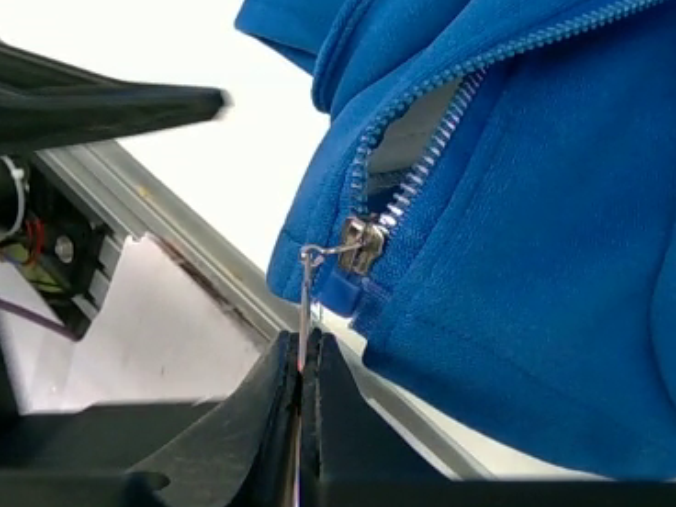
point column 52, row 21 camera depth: 50.6 centimeters
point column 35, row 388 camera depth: 59.6 centimeters
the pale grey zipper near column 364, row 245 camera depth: 15.0 centimeters
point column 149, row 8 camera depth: 44.4 centimeters
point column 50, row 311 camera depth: 56.1 centimeters
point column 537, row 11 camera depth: 16.1 centimeters
